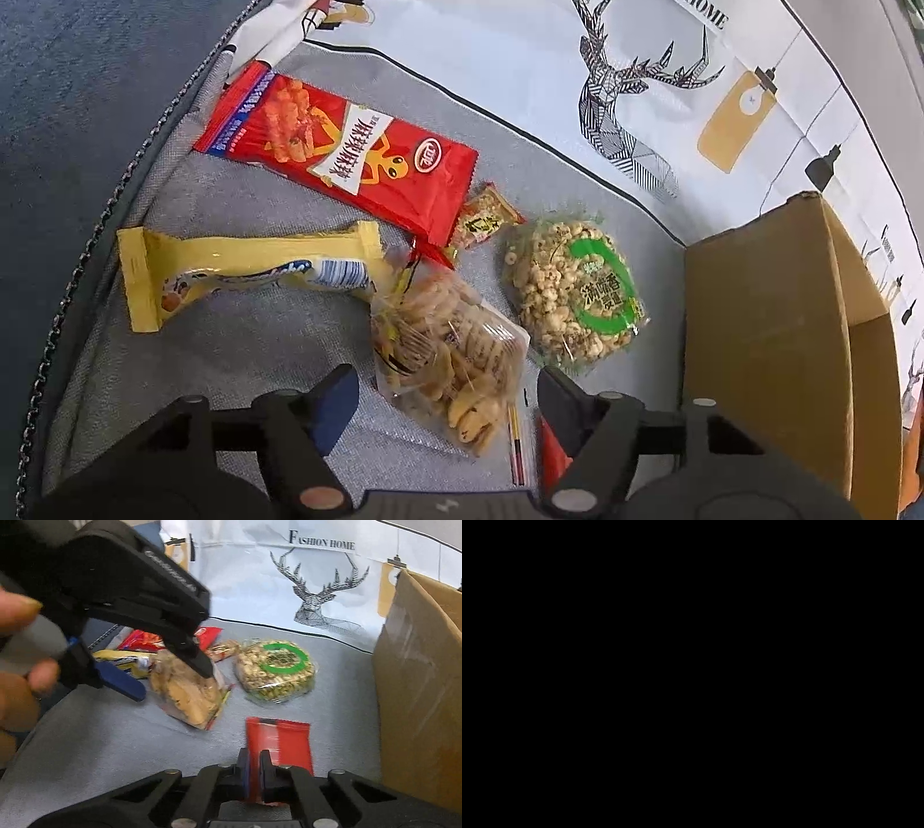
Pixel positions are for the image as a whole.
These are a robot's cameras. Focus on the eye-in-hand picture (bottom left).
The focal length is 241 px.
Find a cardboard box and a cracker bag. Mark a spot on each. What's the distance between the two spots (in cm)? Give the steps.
Cardboard box: at (434, 692), depth ≈ 12.3 cm
Cracker bag: at (190, 699), depth ≈ 18.9 cm
Gap across the image ≈ 16.7 cm
Depth gap = 18.9 - 12.3 = 6.6 cm
Distance = √(gap across the image² + depth gap²) = √(16.7² + 6.6²) = 18.0 cm
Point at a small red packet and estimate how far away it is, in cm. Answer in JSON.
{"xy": [280, 743], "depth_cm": 15.1}
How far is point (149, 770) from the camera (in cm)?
17.5
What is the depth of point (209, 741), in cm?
20.0
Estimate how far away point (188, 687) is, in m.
0.189
